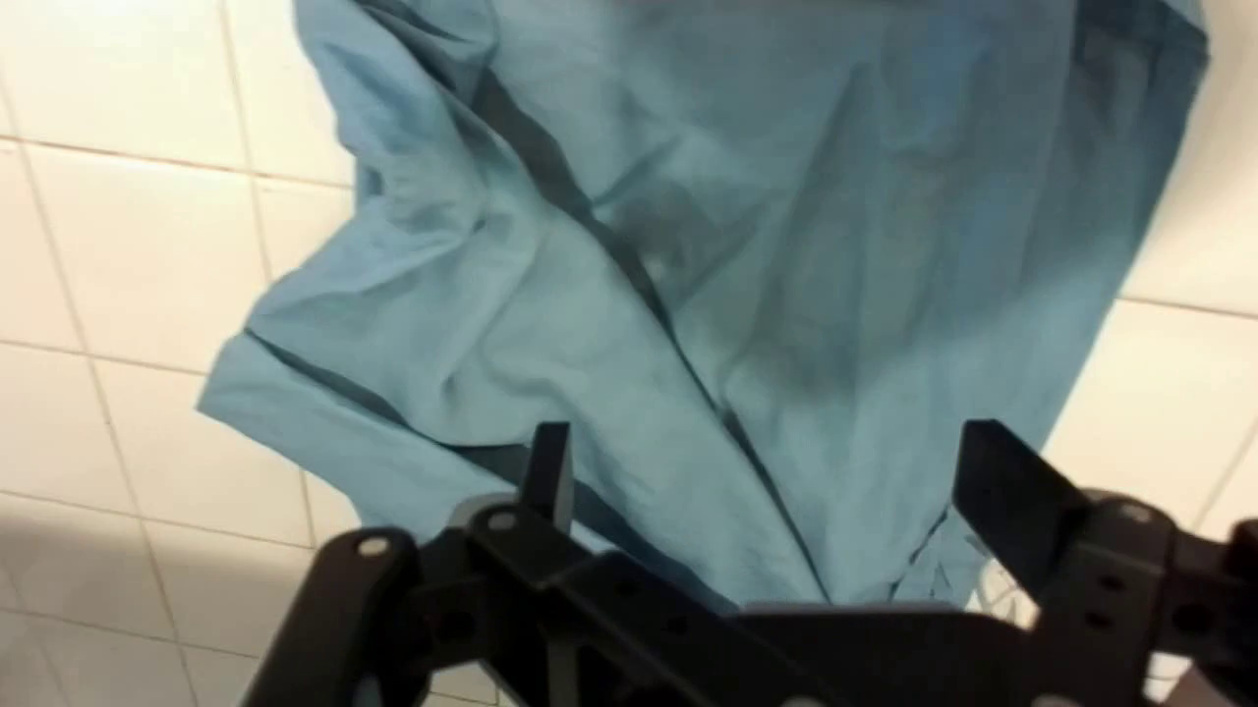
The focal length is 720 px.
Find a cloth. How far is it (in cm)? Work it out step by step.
Position in the image: (740, 234)
Edge pixels: (257, 302), (1110, 302)
Apparent size = 1110 - 257 = 853 px
Actual size: about 33.6 cm
Distance from the camera = focal length * actual size / apparent size = 720 * 33.6 / 853 = 28.4 cm
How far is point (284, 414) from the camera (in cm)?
29.8
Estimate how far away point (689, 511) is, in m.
0.342
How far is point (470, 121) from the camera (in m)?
0.245
